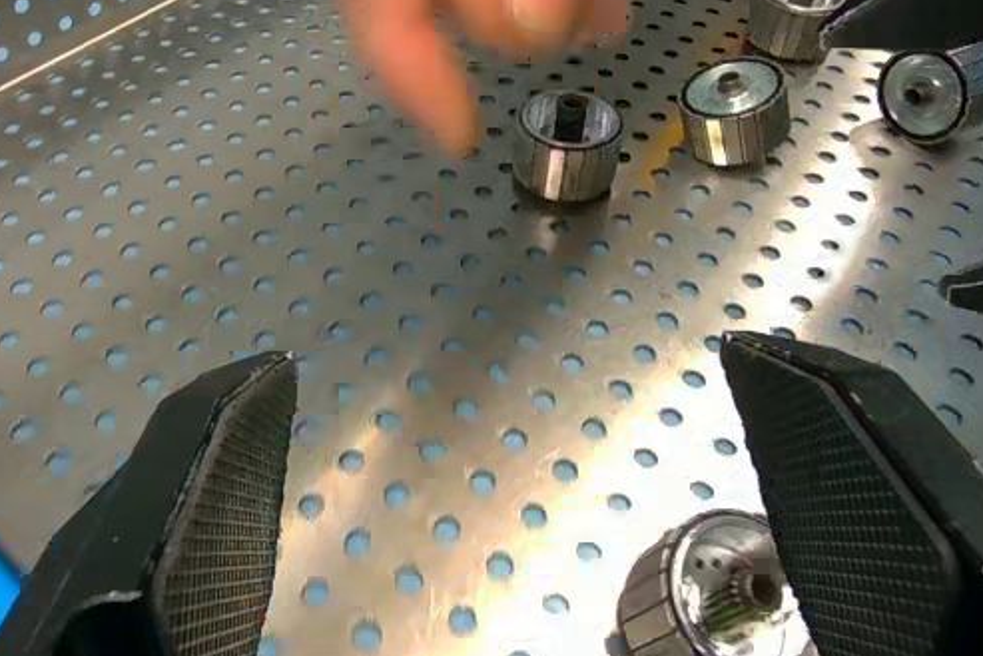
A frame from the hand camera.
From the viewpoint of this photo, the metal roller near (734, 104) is 28.6 cm away.
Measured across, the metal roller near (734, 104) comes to 3.6 cm.
